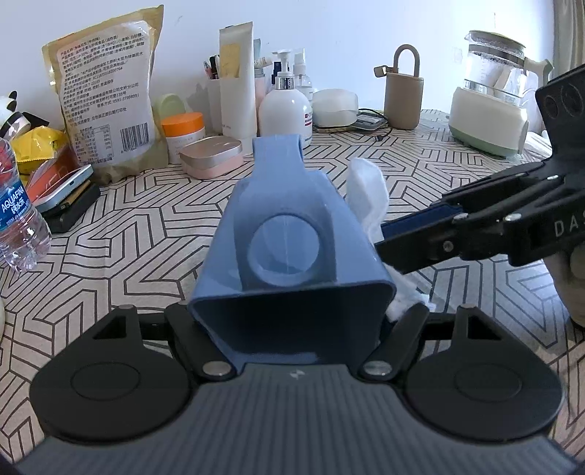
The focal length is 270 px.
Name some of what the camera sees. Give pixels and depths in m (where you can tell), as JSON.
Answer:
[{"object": "white pump bottle", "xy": [285, 110], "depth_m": 0.340}, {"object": "orange-lidded jar", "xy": [183, 128], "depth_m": 0.327}, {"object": "kettle", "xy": [490, 95], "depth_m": 0.350}, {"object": "large food bag", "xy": [106, 95], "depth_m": 0.253}, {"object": "pink case", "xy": [212, 155], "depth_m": 0.298}, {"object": "crumpled white tissue", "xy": [368, 190]}]

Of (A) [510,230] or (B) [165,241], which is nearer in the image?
(A) [510,230]

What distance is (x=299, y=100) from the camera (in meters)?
0.345

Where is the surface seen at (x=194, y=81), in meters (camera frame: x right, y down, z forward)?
(-0.176, -0.256, 0.409)

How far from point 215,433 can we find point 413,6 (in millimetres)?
823

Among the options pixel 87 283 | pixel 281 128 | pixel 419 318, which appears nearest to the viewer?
pixel 419 318

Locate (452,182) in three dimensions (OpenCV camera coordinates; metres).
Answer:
(0.202, -0.058, 0.307)

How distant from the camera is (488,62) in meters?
0.327

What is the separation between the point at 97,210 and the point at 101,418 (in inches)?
11.66

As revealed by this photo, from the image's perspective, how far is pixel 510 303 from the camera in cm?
15.1

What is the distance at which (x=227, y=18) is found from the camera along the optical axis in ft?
1.225

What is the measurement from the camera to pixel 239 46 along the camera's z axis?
28.1cm

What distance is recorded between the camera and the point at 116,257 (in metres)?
0.197

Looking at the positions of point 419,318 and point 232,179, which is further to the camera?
point 232,179

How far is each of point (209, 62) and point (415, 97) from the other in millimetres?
383

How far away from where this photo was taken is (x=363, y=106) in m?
0.590

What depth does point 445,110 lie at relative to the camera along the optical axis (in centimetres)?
70.1

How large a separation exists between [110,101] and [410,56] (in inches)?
25.14
